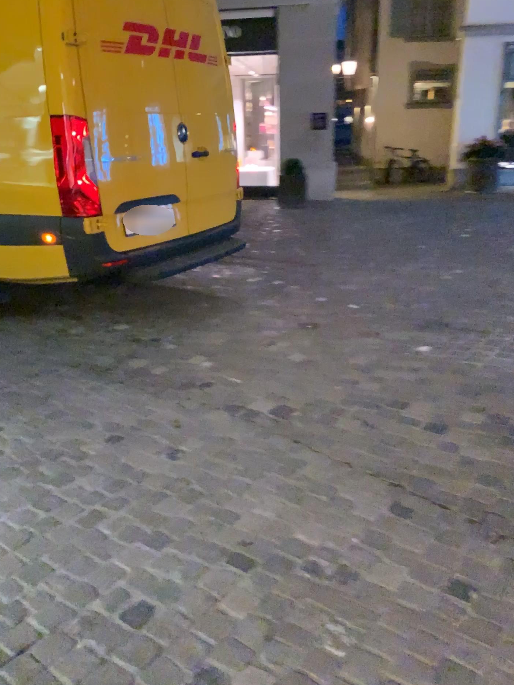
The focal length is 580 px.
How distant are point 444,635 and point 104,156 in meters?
2.97

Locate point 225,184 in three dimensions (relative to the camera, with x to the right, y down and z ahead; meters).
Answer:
(-0.23, -1.13, 4.13)

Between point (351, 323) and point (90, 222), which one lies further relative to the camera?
point (351, 323)

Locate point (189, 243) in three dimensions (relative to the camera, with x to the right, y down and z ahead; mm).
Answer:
(-464, -676, 3990)

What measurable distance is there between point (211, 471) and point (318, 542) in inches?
23.8

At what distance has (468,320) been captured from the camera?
406 centimetres

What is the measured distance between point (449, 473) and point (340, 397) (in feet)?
2.58

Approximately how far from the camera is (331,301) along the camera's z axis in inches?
178

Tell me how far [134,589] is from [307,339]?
2.25m

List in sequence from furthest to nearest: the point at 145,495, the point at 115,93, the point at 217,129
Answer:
the point at 217,129 → the point at 115,93 → the point at 145,495

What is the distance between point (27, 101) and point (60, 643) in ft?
9.88

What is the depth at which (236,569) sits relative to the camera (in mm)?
1827

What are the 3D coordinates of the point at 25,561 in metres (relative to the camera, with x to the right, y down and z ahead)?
(-0.74, 0.70, 1.87)

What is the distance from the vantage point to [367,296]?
4653 millimetres

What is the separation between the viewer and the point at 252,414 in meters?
2.88

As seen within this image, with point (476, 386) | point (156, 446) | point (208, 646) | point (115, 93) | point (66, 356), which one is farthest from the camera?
point (66, 356)

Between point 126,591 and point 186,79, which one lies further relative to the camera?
point 186,79

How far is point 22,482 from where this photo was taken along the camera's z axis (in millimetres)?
2299

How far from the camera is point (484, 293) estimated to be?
4.71 m

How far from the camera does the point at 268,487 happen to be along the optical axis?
2280mm

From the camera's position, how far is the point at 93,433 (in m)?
2.70

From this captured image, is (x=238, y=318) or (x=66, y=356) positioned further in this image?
(x=238, y=318)

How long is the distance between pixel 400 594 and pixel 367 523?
34 centimetres
